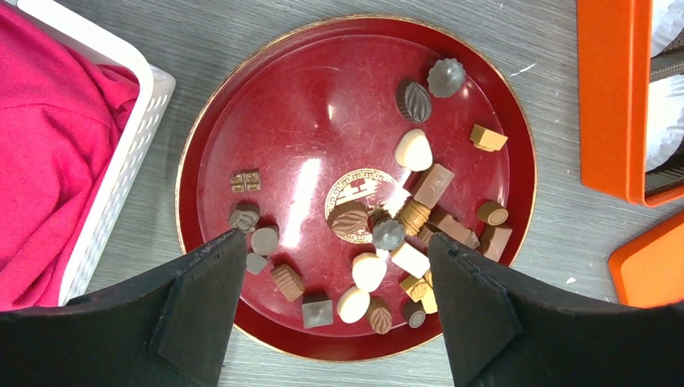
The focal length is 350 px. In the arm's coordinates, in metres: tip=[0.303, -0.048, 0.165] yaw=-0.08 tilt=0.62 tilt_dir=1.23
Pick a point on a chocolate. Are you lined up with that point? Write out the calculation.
Chocolate: at (435, 179)
Going straight down, the gripper lands at: (305, 168)
Offset right in the image ≈ 0.107 m
Offset up in the image ≈ -0.008 m
Image right, in the arm's axes = (cos(yaw), sin(yaw)) = (cos(-0.08), sin(-0.08)) = (0.997, -0.080)
Image up, in the arm's axes = (-sin(yaw), cos(yaw)) = (0.080, 0.997)
Move = offset right · image right + offset up · image up = 0.107 · (0.997, -0.080) + (-0.008) · (0.080, 0.997) = (0.106, -0.017) m
Goal = tip + move = (0.303, -0.048) + (0.106, -0.017) = (0.409, -0.065) m
Distance to move = √(0.106² + (-0.017)²) = 0.107 m
Lined up (within 0.02 m)? 0.107 ≥ 0.02, so no
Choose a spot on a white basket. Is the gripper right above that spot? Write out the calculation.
White basket: at (79, 34)
Going straight down, the gripper lands at: (305, 168)
Offset right in the image ≈ -0.115 m
Offset up in the image ≈ 0.087 m
Image right, in the arm's axes = (cos(yaw), sin(yaw)) = (cos(-0.08), sin(-0.08)) = (0.997, -0.080)
Image up, in the arm's axes = (-sin(yaw), cos(yaw)) = (0.080, 0.997)
Move = offset right · image right + offset up · image up = -0.115 · (0.997, -0.080) + 0.087 · (0.080, 0.997) = (-0.108, 0.096) m
Goal = tip + move = (0.303, -0.048) + (-0.108, 0.096) = (0.195, 0.048) m
Distance to move = √((-0.108)² + 0.096²) = 0.144 m
Lined up (within 0.02 m)? 0.144 ≥ 0.02, so no
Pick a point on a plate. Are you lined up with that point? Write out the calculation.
Plate: at (300, 120)
Going straight down, the gripper lands at: (305, 168)
Offset right in the image ≈ -0.004 m
Offset up in the image ≈ 0.040 m
Image right, in the arm's axes = (cos(yaw), sin(yaw)) = (cos(-0.08), sin(-0.08)) = (0.997, -0.080)
Image up, in the arm's axes = (-sin(yaw), cos(yaw)) = (0.080, 0.997)
Move = offset right · image right + offset up · image up = -0.004 · (0.997, -0.080) + 0.040 · (0.080, 0.997) = (-0.001, 0.040) m
Goal = tip + move = (0.303, -0.048) + (-0.001, 0.040) = (0.302, -0.008) m
Distance to move = √((-0.001)² + 0.040²) = 0.040 m
Lined up (within 0.02 m)? 0.040 ≥ 0.02, so no
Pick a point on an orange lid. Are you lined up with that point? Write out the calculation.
Orange lid: at (647, 262)
Going straight down, the gripper lands at: (305, 168)
Offset right in the image ≈ 0.379 m
Offset up in the image ≈ -0.118 m
Image right, in the arm's axes = (cos(yaw), sin(yaw)) = (cos(-0.08), sin(-0.08)) = (0.997, -0.080)
Image up, in the arm's axes = (-sin(yaw), cos(yaw)) = (0.080, 0.997)
Move = offset right · image right + offset up · image up = 0.379 · (0.997, -0.080) + (-0.118) · (0.080, 0.997) = (0.368, -0.148) m
Goal = tip + move = (0.303, -0.048) + (0.368, -0.148) = (0.671, -0.196) m
Distance to move = √(0.368² + (-0.148)²) = 0.397 m
Lined up (within 0.02 m)? 0.397 ≥ 0.02, so no
